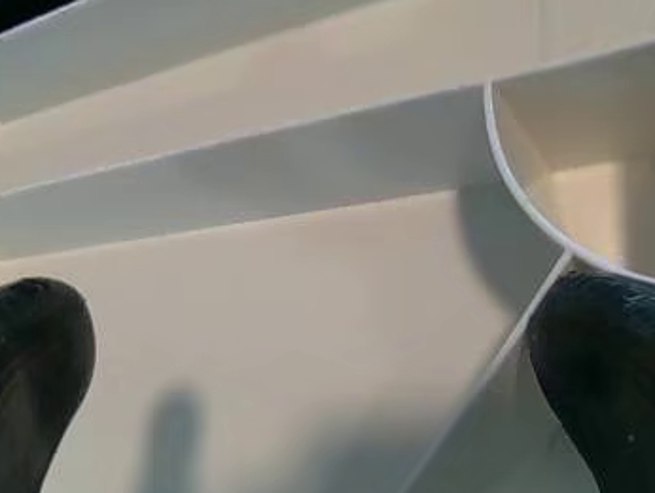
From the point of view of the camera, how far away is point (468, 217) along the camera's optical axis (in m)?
0.149

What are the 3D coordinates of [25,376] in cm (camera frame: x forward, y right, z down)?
(7.6, -3.1, 1.4)

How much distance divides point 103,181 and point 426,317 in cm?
8.5

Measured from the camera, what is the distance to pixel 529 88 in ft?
0.427

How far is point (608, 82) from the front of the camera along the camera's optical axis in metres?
0.126

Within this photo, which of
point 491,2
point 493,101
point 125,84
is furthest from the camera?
point 125,84

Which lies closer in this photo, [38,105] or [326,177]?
[326,177]

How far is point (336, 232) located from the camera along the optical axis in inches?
6.51

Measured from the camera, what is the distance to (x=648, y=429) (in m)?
0.081

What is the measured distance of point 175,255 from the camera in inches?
7.45

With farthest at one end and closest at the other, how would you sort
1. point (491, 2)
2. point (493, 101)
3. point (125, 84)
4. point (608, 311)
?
point (125, 84) > point (491, 2) > point (493, 101) > point (608, 311)

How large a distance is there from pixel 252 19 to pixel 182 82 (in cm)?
3.0

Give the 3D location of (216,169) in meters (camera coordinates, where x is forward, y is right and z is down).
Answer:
(0.167, -0.025, -0.017)

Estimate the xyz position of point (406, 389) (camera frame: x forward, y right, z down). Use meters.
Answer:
(0.144, 0.014, 0.027)

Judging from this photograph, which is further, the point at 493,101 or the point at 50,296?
the point at 493,101

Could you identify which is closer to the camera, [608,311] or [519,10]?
[608,311]

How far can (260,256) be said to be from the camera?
6.87 inches

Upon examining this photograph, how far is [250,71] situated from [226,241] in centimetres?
4.8

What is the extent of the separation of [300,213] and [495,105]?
0.187 feet

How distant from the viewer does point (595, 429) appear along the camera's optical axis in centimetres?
9.2

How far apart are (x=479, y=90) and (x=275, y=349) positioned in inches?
2.75

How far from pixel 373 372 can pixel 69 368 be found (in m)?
0.073

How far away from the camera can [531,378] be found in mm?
127
